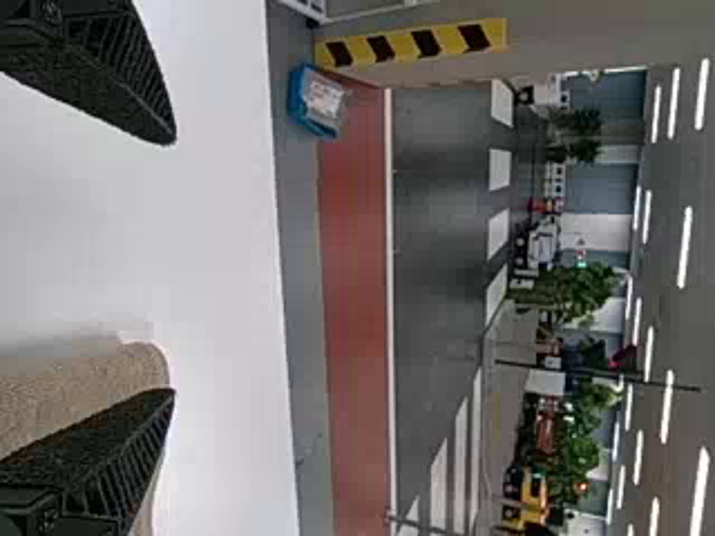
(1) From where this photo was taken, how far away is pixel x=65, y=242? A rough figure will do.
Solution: 11 in
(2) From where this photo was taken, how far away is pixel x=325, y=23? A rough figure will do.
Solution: 78 in
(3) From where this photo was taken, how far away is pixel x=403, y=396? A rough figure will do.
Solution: 142 in
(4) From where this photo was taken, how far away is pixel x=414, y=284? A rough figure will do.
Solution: 145 in
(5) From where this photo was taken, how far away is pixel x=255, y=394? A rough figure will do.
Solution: 19 in
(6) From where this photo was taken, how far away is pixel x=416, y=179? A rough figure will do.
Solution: 142 in
